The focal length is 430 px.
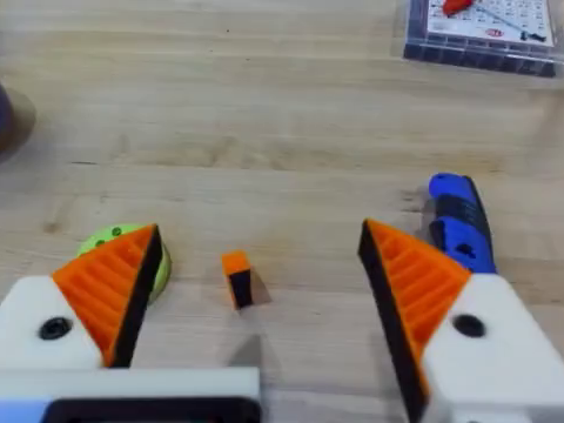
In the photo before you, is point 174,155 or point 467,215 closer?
point 467,215

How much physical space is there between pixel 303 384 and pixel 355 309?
82 millimetres

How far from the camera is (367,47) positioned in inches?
22.47

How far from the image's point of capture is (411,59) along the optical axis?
559mm

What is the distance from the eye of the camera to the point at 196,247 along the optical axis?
428 millimetres

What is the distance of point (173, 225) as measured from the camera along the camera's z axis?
0.440 m

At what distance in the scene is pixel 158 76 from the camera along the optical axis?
0.544 meters

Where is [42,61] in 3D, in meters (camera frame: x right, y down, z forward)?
(-0.323, -0.203, 0.558)

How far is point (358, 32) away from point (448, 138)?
0.659ft

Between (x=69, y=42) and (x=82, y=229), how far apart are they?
0.303 meters

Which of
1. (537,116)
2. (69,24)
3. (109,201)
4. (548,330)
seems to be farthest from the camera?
(69,24)

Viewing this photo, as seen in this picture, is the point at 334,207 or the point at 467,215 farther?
the point at 334,207

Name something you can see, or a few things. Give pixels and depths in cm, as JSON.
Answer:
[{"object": "blue screwdriver", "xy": [458, 223], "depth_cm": 40.4}]

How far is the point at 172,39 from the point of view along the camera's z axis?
581 millimetres

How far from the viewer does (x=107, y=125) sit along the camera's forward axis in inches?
19.89

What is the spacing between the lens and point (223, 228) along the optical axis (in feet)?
1.441

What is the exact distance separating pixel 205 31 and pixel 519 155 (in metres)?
0.425

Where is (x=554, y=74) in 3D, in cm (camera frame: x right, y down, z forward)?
(33.1, -16.8, 54.4)
